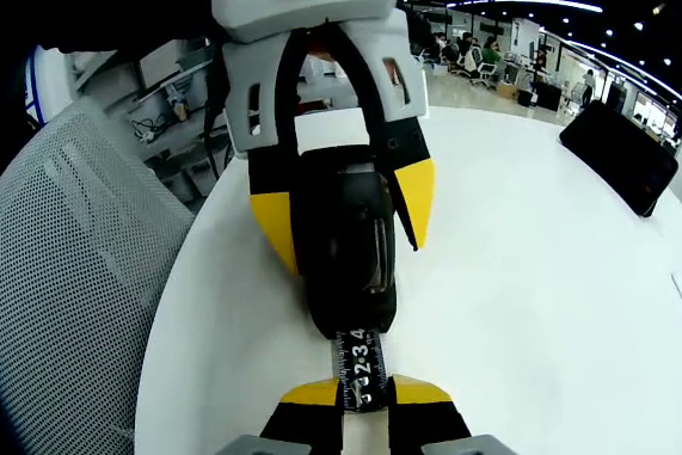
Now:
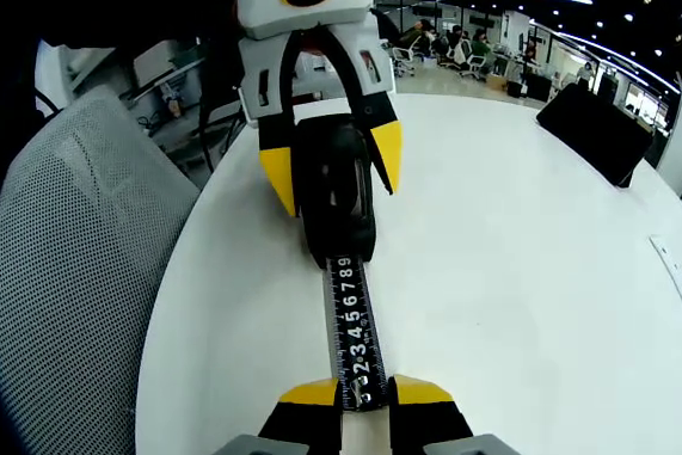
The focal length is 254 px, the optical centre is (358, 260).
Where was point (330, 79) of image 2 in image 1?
[341, 86]
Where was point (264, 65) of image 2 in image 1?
[255, 77]
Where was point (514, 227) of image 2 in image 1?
[545, 277]
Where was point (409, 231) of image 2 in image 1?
[432, 285]
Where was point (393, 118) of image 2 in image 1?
[425, 155]
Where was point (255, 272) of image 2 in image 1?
[253, 330]
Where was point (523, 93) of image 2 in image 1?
[533, 102]
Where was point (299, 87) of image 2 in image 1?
[307, 93]
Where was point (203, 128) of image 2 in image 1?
[208, 133]
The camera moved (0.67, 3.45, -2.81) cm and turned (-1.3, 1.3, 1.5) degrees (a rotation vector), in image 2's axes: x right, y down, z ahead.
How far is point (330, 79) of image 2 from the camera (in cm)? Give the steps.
Same point in image 1: (341, 86)
Lens distortion: too large to triangulate
Estimated depth ≈ 78.2 cm
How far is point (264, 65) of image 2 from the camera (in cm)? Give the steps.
Same point in image 1: (255, 77)
Lens distortion: too large to triangulate
Estimated depth ≈ 11.4 cm
